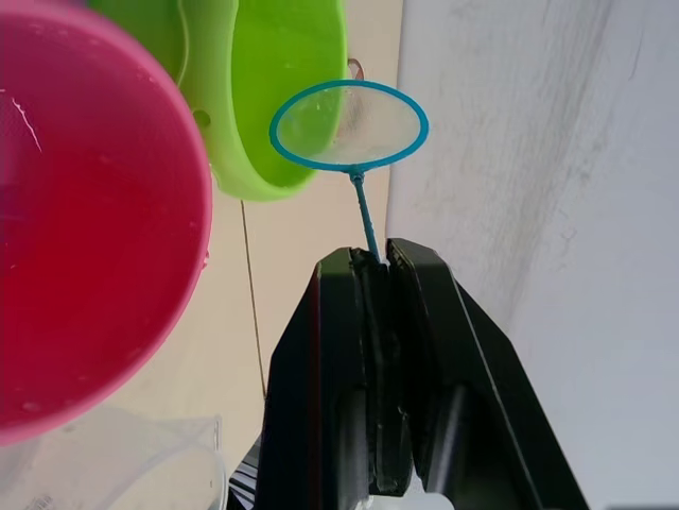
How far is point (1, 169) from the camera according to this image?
0.148 m

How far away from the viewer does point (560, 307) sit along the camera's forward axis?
26.18 inches

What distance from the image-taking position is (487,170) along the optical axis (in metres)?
0.629

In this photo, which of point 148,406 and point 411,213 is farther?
point 411,213

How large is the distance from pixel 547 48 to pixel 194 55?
0.524 m

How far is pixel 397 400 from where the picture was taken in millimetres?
64

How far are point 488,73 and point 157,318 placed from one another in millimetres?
572

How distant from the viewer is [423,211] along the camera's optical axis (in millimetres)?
697

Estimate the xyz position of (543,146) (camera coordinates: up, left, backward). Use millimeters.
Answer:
(149, -288, -582)

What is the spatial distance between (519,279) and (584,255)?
10.3cm

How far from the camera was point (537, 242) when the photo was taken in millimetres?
642

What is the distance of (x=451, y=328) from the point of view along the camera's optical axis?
62 mm

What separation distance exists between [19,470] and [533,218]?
64.4 centimetres

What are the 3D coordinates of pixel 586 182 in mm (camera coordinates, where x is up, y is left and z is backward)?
(98, -345, -577)

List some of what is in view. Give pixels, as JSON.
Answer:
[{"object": "pink bucket", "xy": [86, 233]}]

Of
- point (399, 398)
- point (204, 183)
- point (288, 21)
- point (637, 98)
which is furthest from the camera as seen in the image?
point (637, 98)

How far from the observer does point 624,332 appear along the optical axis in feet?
2.071

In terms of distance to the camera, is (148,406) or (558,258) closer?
(148,406)
